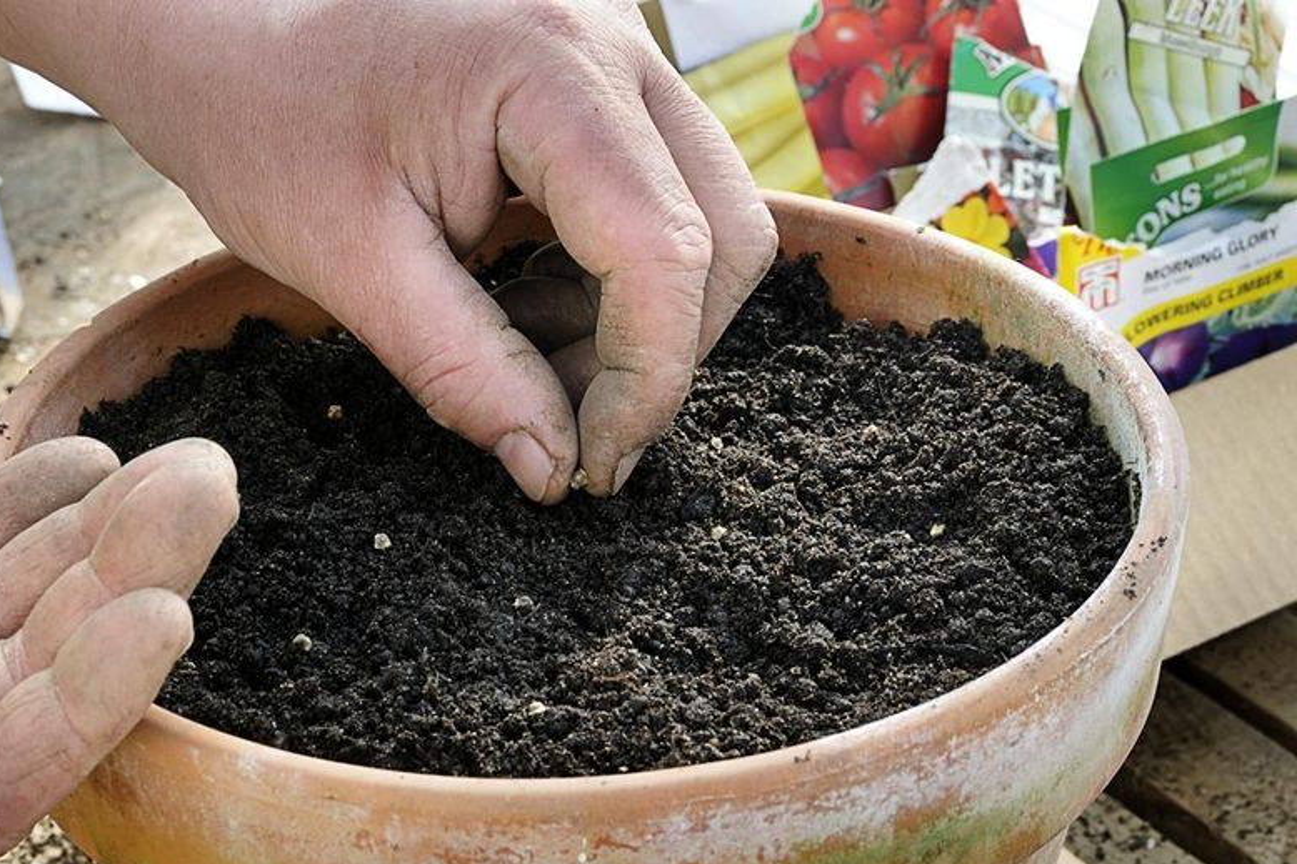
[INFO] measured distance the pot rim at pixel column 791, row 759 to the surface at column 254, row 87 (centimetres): 20.7
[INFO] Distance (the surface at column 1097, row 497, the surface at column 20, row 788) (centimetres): 25.4
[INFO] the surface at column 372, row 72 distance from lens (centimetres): 59.0
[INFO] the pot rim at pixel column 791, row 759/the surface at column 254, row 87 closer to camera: pot rim at pixel column 791, row 759
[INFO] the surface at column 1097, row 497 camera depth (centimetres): 60.5
